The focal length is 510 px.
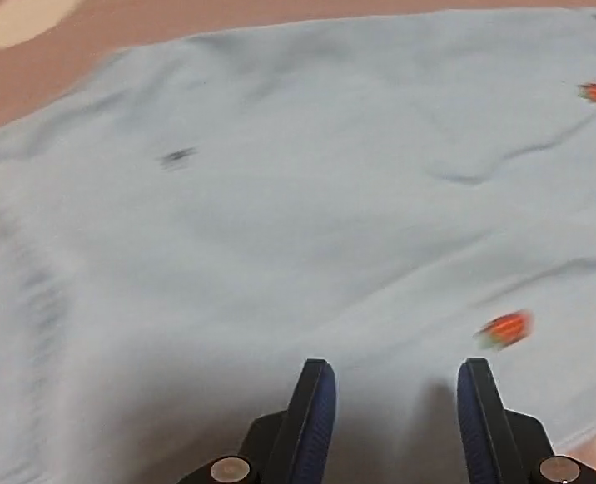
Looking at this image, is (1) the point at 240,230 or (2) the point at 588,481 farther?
(1) the point at 240,230

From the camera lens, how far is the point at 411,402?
5.47 inches

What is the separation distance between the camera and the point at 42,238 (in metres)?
0.15

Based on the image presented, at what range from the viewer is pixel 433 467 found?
0.420ft

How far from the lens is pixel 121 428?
129 millimetres

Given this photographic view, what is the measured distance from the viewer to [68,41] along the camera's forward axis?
0.748 feet

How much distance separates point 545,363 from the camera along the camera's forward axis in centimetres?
14.5

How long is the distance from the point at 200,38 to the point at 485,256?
14.0cm

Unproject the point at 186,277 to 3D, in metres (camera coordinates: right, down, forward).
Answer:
(-0.035, 0.011, 0.159)

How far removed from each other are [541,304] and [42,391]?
15.9 cm

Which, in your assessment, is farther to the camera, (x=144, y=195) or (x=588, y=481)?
(x=144, y=195)

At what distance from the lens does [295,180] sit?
0.18 m

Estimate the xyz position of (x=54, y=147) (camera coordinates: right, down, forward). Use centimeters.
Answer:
(-9.1, -3.4, 17.2)

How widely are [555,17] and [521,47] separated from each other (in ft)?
0.13

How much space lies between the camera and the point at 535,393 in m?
0.14

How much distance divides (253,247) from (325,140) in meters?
0.05

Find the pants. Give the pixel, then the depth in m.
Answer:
(323, 214), 0.173 m
